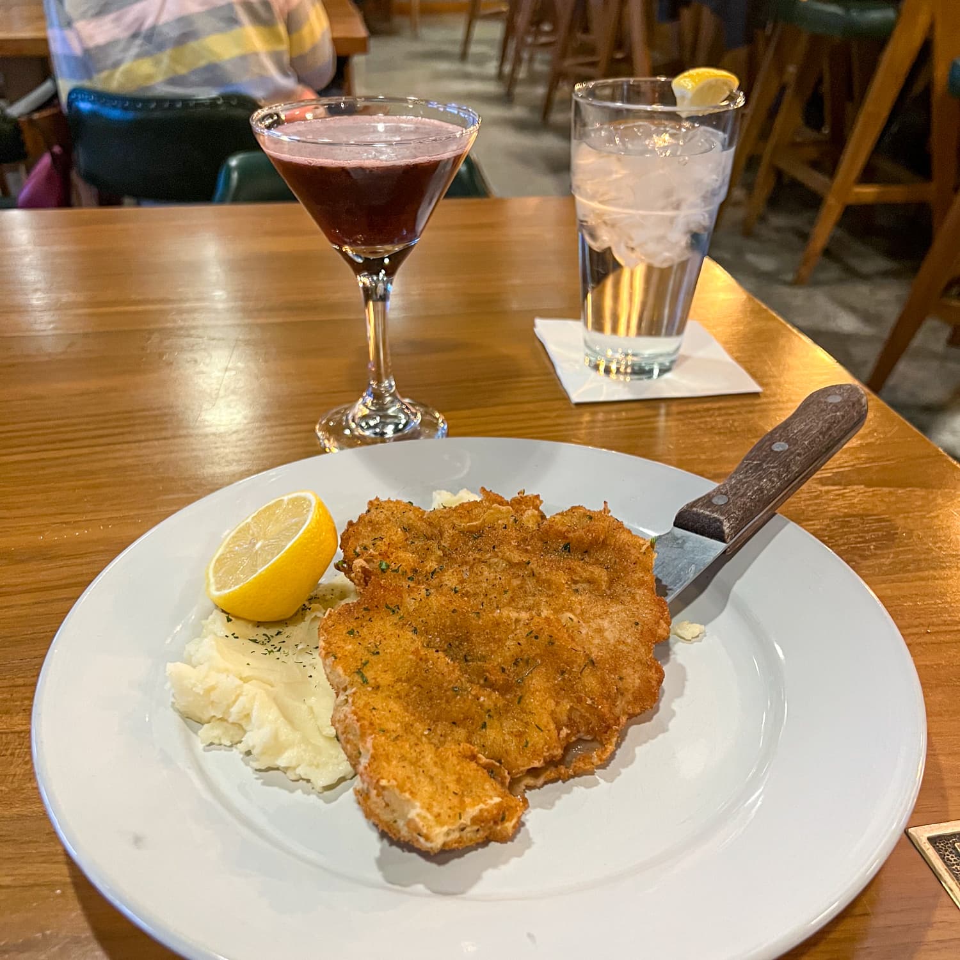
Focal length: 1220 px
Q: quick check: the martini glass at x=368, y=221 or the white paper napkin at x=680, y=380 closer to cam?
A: The nearer one is the martini glass.
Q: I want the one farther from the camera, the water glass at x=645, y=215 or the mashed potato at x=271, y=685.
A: That would be the water glass.
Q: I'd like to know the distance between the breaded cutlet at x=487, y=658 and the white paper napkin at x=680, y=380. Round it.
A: Straight line: 10 inches.
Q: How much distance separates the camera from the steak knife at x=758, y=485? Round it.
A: It's about 19 inches away.
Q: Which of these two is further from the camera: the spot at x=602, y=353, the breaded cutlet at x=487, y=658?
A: The spot at x=602, y=353, it's more distant.
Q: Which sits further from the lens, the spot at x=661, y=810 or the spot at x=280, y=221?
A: Farther: the spot at x=280, y=221
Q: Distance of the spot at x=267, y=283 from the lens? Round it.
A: It's roughly 28 inches from the lens.
